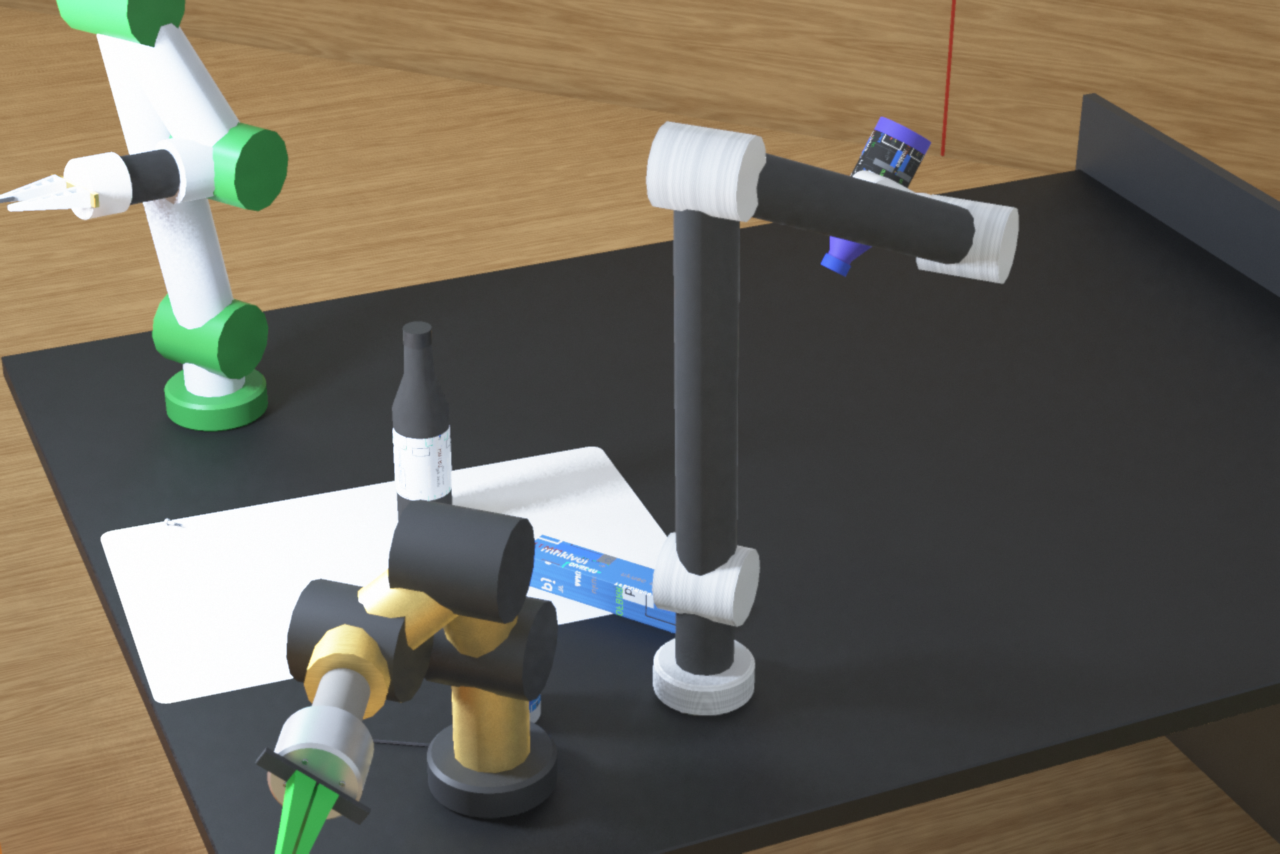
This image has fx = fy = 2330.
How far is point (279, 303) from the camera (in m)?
4.789
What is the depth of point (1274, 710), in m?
3.228
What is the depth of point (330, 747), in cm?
179.2
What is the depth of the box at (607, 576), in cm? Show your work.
Actual size: about 5.5 cm
Endpoints: (598, 607), (614, 557)
Size in the image = sqrt((614 - 598)^2 + (607 - 557)^2) = 52 px
Depth = focal length * actual size / size in the image = 2330 * 5.5 / 52 = 246.4 cm
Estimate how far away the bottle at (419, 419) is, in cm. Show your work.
Actual size: about 5.8 cm
Endpoints: (393, 421), (448, 418)
Size in the image = sqrt((448 - 393)^2 + (421 - 418)^2) = 55 px
Depth = focal length * actual size / size in the image = 2330 * 5.8 / 55 = 245.7 cm
